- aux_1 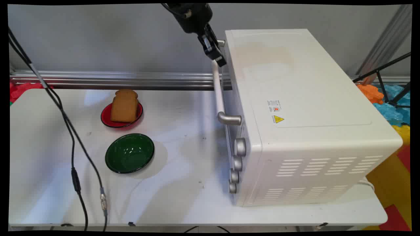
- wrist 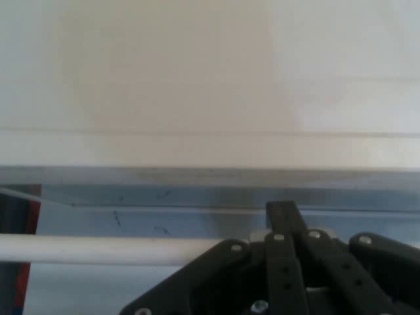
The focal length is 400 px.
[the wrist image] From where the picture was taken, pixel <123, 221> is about 52.1 cm away.
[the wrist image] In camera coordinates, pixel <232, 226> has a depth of 51.7 cm.
